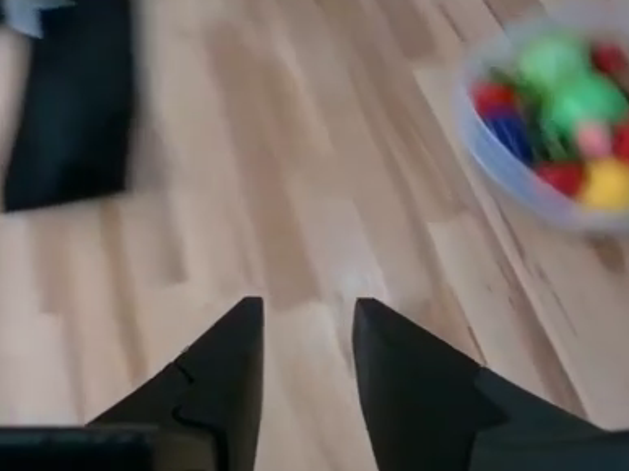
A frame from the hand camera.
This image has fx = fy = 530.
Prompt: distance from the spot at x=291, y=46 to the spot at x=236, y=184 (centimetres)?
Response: I'd say 14.5 centimetres.

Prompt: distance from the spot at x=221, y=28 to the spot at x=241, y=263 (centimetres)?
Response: I'd say 23.6 centimetres.

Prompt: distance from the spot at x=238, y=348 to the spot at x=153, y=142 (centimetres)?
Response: I'd say 39.0 centimetres.

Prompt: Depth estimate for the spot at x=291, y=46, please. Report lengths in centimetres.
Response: The camera is 46.8 centimetres from the spot at x=291, y=46.

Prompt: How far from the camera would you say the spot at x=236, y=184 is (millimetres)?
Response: About 415 millimetres.

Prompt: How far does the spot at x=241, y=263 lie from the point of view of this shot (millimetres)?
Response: The spot at x=241, y=263 sits about 388 millimetres away.

